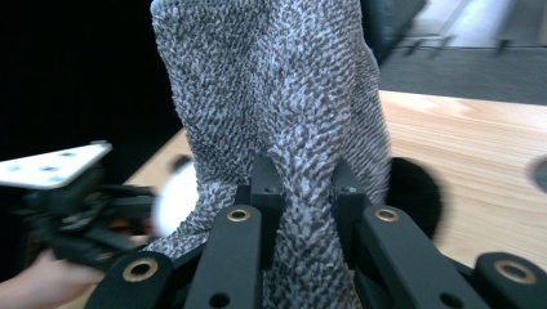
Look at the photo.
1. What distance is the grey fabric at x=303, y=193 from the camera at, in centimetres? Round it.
The depth is 8 centimetres.
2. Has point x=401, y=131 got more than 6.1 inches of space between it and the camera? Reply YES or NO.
YES
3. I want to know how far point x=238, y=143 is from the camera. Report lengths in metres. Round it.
Looks like 0.11 metres.
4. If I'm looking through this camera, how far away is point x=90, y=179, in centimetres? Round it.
24 centimetres or so.
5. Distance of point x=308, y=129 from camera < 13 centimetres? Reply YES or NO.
YES
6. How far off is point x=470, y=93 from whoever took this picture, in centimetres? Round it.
It's about 114 centimetres away.
